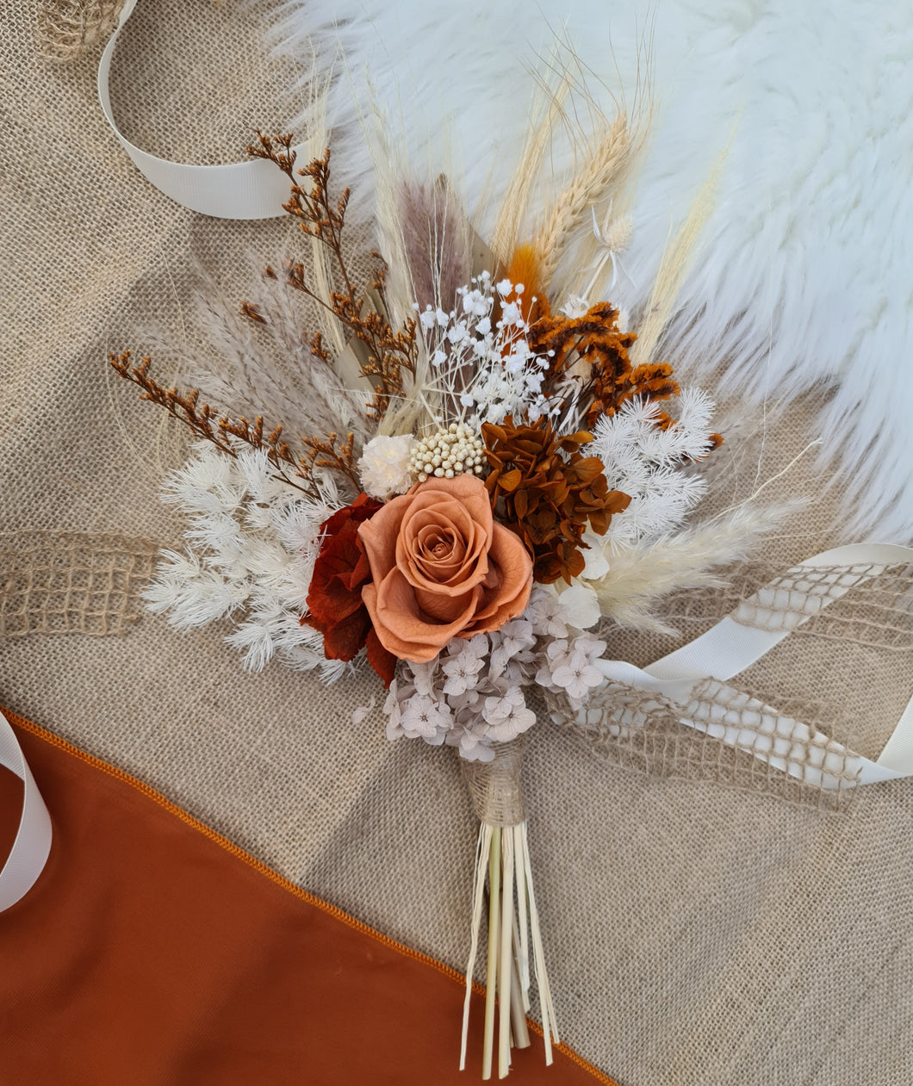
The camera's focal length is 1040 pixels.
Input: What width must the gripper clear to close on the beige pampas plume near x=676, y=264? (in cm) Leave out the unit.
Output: 1.1
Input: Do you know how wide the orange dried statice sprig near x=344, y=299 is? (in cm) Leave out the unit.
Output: 5.0
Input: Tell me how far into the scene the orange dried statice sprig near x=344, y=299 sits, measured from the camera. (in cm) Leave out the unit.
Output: 35.5
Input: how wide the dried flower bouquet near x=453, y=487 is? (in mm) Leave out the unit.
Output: 207
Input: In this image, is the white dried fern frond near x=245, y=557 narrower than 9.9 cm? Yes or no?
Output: Yes.
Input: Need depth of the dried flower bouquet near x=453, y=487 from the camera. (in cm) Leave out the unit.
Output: 34.2
